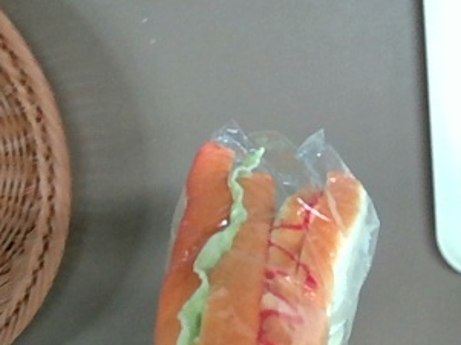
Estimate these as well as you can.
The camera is 39.5 cm above the table.
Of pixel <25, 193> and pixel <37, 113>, pixel <25, 193> is lower.
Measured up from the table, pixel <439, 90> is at 0.0 cm.
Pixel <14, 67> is 6.0 cm above the table.
